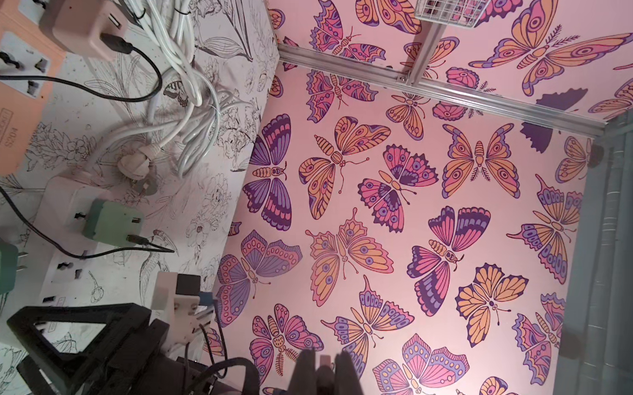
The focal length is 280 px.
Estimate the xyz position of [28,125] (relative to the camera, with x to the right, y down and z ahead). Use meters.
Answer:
(-0.234, -0.055, 0.240)

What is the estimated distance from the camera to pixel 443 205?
795mm

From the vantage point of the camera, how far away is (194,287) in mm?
314

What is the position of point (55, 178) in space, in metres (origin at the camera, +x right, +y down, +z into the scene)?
(-0.264, -0.018, 0.298)

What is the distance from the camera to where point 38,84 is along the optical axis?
24.2 cm

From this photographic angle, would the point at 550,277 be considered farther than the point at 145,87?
Yes

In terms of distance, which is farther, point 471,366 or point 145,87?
point 471,366

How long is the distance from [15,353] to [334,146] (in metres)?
0.715

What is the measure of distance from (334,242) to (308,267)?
0.324ft

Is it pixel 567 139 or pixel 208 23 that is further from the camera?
pixel 567 139

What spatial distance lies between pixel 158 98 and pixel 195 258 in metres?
0.340

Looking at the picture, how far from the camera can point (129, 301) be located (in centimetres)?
45.3

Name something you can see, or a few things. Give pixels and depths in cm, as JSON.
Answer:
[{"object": "pink adapter", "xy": [78, 24], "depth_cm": 23.0}]

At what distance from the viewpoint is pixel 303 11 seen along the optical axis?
0.716 metres

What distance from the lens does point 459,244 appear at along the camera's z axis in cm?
77.7

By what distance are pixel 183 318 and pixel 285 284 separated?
0.510 m

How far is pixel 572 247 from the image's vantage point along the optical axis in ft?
2.458

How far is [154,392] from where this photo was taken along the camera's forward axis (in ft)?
0.736
